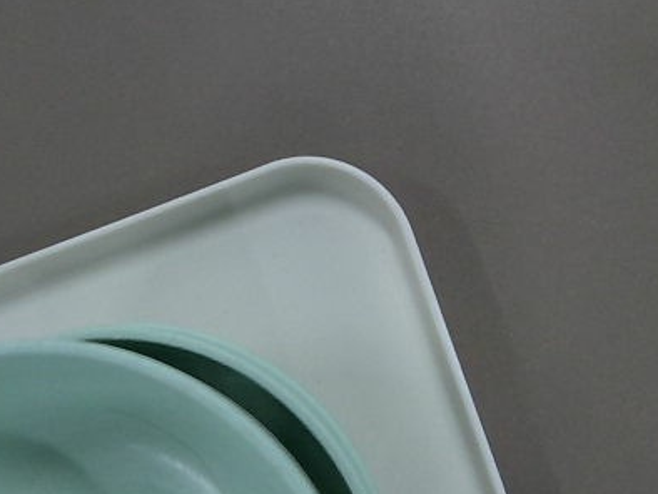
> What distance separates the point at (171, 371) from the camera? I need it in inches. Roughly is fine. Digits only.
8
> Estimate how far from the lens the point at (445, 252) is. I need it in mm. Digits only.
247
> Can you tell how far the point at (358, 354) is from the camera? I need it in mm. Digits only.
246
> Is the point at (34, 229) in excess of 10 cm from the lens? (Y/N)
Y
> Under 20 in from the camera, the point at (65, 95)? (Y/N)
Y
